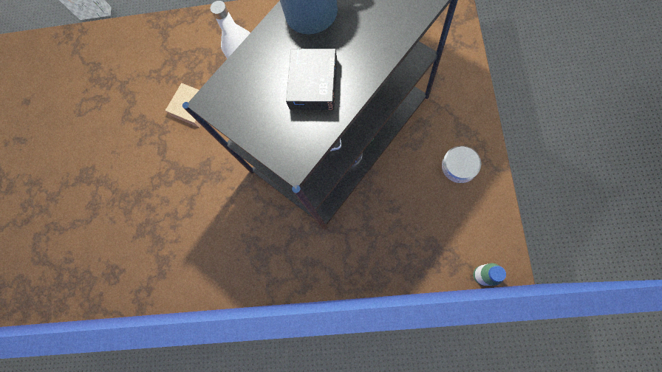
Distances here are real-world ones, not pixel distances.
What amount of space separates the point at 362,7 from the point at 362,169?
394mm

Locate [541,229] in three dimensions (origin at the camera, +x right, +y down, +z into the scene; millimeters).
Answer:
(811, 166, 1490)

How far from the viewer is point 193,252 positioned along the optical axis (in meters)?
0.947

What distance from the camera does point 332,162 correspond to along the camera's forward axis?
0.769 meters

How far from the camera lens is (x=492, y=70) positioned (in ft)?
5.517

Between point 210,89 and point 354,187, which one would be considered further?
point 354,187

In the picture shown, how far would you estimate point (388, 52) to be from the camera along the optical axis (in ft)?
2.035

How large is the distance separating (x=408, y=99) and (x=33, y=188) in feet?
3.346

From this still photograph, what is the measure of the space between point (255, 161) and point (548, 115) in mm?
1356

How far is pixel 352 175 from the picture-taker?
942mm

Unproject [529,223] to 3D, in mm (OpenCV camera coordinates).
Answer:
(768, 145, 1501)

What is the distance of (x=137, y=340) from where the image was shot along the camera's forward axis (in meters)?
0.367

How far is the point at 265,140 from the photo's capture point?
1.976 feet

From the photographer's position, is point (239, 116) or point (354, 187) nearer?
point (239, 116)

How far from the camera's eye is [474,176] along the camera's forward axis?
2.953 ft

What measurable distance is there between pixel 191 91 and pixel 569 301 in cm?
96.5

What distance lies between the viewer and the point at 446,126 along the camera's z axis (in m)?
0.965

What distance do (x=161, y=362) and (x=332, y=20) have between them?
1.451 meters

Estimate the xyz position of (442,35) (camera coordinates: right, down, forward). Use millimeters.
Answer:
(214, -291, 745)

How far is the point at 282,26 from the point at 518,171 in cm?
124.8

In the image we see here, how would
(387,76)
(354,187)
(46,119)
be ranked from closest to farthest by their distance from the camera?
(387,76)
(354,187)
(46,119)

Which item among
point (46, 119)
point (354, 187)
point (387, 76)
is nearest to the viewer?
point (387, 76)
